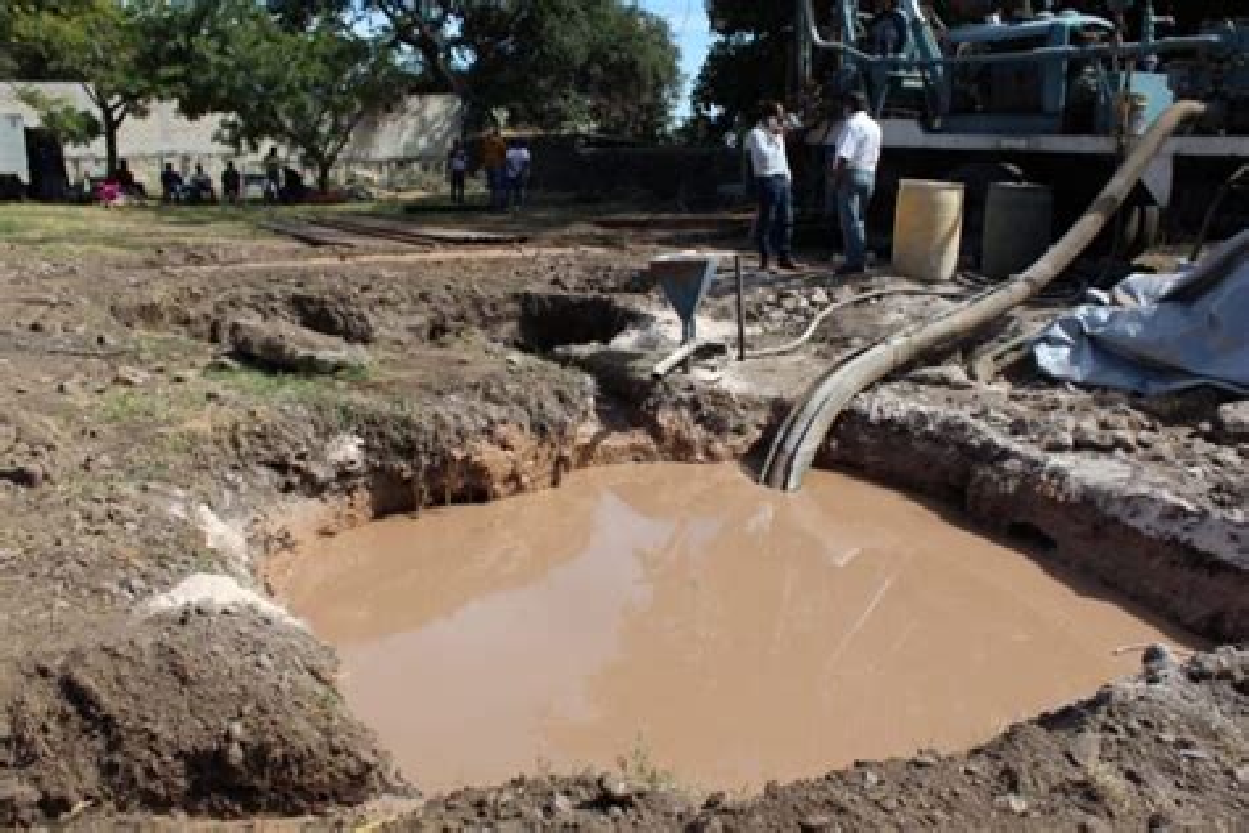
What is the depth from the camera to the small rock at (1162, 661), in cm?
484.8
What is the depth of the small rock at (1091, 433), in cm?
788.7
